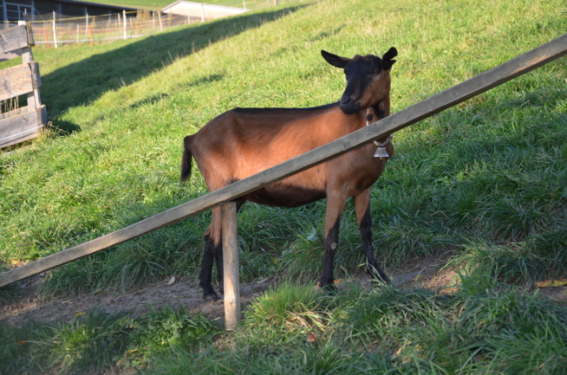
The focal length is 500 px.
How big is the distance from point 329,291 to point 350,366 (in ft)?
3.47

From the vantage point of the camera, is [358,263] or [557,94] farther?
[557,94]

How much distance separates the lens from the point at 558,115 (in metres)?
5.43

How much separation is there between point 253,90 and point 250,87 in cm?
33

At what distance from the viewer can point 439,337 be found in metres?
2.78

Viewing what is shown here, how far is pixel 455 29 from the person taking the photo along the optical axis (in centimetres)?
924

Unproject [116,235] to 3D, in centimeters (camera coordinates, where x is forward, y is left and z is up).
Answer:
(339, 112, -33)

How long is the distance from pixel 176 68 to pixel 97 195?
24.0 ft

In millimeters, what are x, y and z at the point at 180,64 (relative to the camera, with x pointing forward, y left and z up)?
(13633, 2781, 3332)

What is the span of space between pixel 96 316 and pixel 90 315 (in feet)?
0.14

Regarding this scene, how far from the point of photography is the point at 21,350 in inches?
146

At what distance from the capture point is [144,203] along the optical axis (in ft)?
20.8

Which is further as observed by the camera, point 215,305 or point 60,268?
point 60,268

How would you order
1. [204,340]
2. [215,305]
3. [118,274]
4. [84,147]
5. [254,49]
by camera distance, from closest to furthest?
[204,340] → [215,305] → [118,274] → [84,147] → [254,49]

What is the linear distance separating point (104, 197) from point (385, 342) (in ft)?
15.9

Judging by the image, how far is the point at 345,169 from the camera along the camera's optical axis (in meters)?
3.86

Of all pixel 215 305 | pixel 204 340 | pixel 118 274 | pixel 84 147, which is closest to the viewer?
pixel 204 340

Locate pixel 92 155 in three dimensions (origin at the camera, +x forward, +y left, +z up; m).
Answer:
(8.37, 3.18, 0.53)

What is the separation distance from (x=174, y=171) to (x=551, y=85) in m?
4.94

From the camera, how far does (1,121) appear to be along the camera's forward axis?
9289 mm

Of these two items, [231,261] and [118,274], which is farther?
[118,274]

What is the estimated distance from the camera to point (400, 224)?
4.66 m

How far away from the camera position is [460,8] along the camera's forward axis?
10.7m
